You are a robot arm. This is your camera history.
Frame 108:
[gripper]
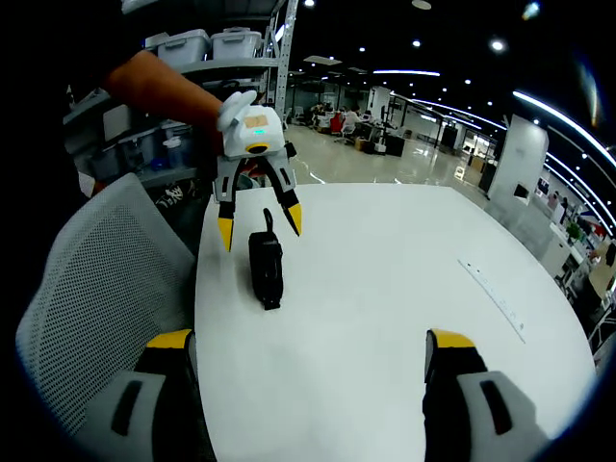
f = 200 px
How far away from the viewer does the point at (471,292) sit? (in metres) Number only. 0.334
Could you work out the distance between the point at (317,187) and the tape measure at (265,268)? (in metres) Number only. 0.437
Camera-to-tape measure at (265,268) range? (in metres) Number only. 0.277
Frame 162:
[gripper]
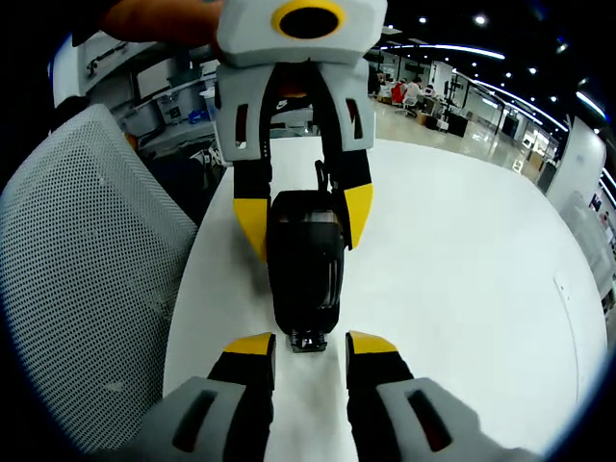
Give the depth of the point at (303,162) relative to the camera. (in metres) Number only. 0.333
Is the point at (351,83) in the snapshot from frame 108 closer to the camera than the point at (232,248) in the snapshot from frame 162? Nope
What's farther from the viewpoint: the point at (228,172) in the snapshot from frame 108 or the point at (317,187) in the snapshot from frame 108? point at (317,187) in the snapshot from frame 108
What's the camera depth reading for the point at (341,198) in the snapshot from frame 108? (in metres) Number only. 0.600
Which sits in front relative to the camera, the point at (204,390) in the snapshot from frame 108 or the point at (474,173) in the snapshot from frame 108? point at (204,390) in the snapshot from frame 108
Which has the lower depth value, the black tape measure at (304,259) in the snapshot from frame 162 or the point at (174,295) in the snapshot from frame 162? black tape measure at (304,259) in the snapshot from frame 162
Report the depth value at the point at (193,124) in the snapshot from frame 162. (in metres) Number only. 0.814
